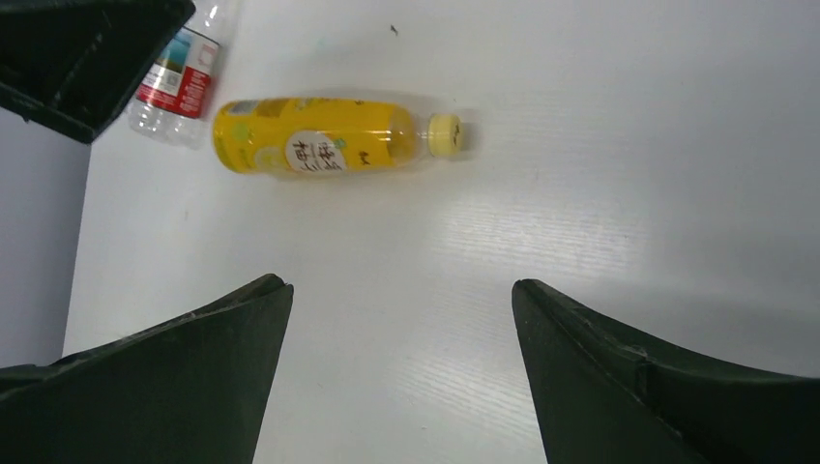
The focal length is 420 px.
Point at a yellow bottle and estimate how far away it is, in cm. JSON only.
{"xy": [319, 135], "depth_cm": 32.2}
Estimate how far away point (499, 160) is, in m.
0.31
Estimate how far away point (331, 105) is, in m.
0.33
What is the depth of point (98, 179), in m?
0.62
